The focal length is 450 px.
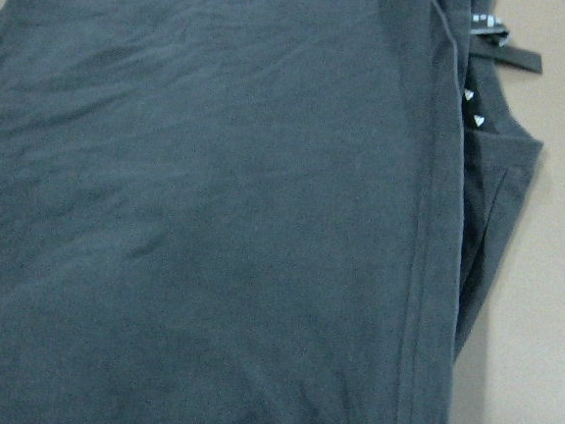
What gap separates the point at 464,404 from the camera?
19.8cm

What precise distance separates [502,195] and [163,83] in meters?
0.217

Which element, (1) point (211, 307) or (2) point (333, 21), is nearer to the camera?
(1) point (211, 307)

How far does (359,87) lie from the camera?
0.908 ft

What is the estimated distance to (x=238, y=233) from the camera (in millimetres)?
243

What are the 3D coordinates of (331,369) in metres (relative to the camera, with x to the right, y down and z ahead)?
(0.022, 0.071, 0.207)

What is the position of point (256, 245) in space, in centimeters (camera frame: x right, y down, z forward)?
(-1.4, 1.8, 23.9)

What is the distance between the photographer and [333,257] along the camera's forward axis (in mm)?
230

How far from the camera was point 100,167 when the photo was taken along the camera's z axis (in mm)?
272

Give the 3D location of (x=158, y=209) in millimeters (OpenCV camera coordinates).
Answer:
(-69, -1, 251)

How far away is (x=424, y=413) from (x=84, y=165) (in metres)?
0.227

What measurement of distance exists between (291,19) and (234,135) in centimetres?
10.1

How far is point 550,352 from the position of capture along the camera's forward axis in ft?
0.668

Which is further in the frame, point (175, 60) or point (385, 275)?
point (175, 60)

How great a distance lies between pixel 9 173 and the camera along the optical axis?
0.912ft

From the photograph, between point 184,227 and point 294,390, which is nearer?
point 294,390

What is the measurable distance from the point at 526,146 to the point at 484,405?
0.132 metres

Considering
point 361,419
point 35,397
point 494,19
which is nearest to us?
point 361,419

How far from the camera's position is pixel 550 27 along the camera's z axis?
0.278 meters

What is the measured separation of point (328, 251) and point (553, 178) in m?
0.124

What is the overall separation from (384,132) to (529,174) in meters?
0.078

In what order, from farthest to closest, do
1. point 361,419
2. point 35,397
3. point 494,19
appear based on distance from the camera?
point 494,19 → point 35,397 → point 361,419

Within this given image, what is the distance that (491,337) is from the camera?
0.208 meters
